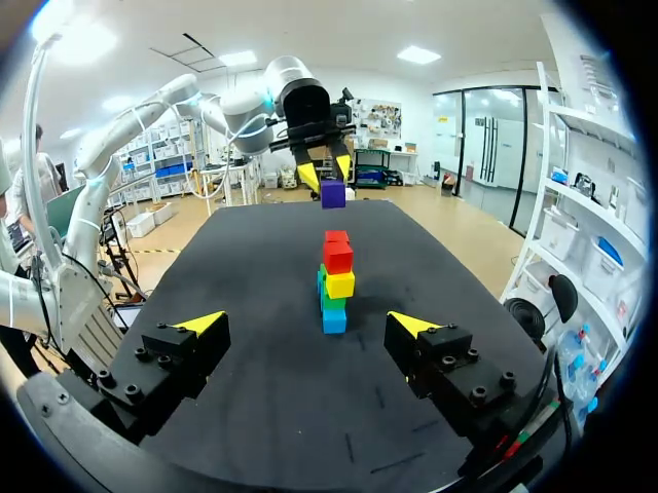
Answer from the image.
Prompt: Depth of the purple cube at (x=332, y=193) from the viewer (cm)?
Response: 26

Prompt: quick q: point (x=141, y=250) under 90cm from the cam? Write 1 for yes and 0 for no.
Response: 0

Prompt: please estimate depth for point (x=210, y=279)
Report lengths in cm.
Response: 39

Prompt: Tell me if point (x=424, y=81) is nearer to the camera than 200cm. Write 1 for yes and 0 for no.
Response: 0

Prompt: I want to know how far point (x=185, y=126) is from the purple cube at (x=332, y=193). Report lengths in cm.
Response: 454

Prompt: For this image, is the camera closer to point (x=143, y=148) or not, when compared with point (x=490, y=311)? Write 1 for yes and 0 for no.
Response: 0

